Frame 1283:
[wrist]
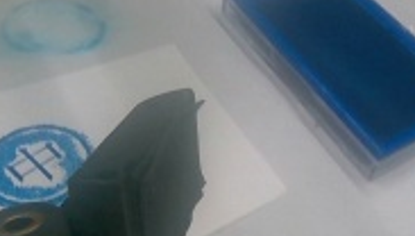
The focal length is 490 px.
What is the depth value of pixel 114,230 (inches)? Around 2.9 inches
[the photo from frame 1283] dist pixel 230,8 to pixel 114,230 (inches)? Around 8.9 inches
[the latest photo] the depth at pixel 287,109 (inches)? Around 9.7 inches
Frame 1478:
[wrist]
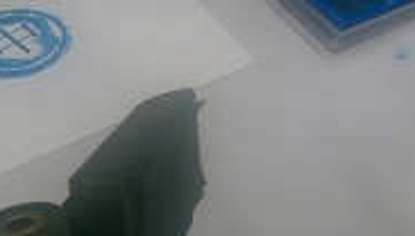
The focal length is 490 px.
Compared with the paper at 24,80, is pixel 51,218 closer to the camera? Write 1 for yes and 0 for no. 1
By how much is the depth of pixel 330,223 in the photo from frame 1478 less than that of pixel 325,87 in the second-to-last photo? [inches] 2.4 inches
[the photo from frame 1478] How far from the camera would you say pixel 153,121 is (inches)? Around 3.6 inches
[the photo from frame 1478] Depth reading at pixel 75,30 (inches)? Around 9.3 inches
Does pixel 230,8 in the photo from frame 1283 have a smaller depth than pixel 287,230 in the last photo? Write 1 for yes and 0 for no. 0
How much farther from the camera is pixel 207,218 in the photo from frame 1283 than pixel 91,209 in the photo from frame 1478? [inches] 5.1 inches
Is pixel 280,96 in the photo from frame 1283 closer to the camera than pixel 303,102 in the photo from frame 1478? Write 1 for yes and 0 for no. 0
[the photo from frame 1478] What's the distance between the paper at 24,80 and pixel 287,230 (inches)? Around 4.8 inches
